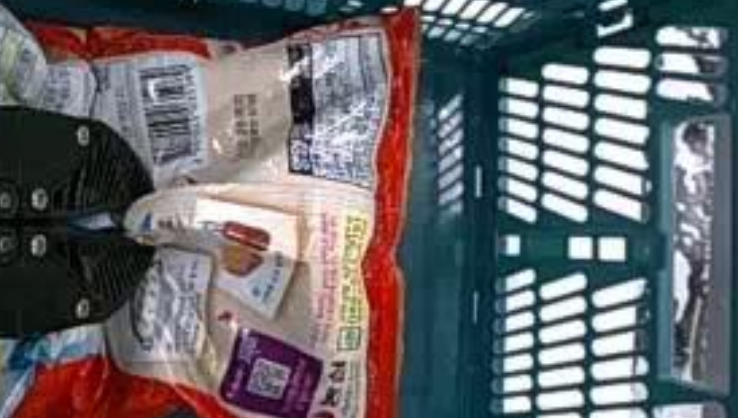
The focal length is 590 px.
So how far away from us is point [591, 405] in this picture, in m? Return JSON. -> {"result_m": 0.228}
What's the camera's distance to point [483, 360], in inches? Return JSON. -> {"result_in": 10.8}
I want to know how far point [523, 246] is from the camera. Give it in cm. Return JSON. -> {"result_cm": 25.9}
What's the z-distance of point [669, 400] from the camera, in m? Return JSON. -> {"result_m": 0.200}
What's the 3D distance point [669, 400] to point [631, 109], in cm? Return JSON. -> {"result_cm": 10.2}
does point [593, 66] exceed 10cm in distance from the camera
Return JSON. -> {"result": true}
